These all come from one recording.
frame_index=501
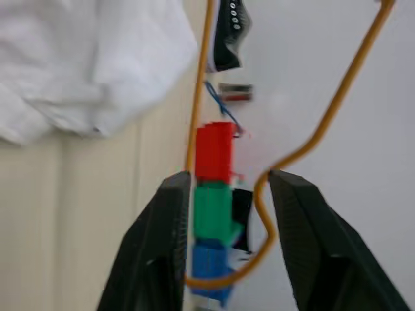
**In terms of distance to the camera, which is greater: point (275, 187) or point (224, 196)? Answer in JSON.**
{"result": "point (224, 196)"}

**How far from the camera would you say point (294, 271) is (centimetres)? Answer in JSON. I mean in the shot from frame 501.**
{"result_cm": 7.3}

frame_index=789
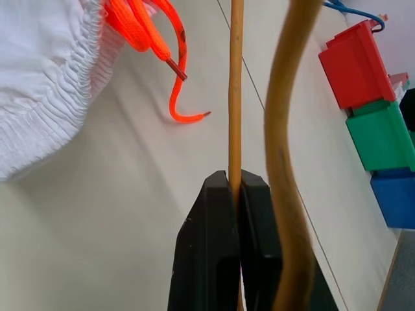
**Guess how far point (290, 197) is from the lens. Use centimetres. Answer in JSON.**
{"result_cm": 6.2}

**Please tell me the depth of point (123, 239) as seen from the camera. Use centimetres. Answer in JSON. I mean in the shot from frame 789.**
{"result_cm": 15.7}

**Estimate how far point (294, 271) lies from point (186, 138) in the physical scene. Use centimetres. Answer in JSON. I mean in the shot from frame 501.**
{"result_cm": 46.8}

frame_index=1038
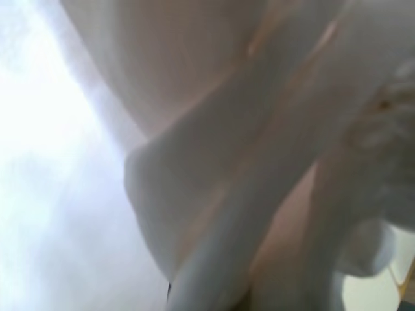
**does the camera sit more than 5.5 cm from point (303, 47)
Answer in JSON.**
{"result": true}

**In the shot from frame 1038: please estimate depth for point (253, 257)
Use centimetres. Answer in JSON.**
{"result_cm": 6.5}

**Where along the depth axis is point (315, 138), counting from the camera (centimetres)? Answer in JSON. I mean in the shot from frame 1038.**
{"result_cm": 7.7}

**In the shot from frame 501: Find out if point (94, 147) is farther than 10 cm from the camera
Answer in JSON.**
{"result": true}

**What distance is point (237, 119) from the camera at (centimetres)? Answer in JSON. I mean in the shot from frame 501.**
{"result_cm": 69.0}

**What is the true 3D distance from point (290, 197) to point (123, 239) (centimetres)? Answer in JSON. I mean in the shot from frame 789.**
{"result_cm": 12.5}

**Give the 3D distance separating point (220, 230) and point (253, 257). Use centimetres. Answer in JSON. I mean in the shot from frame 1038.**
{"result_cm": 1.1}

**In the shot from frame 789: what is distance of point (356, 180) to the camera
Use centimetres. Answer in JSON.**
{"result_cm": 44.6}

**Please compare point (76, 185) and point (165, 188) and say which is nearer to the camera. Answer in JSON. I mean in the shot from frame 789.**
{"result": "point (76, 185)"}

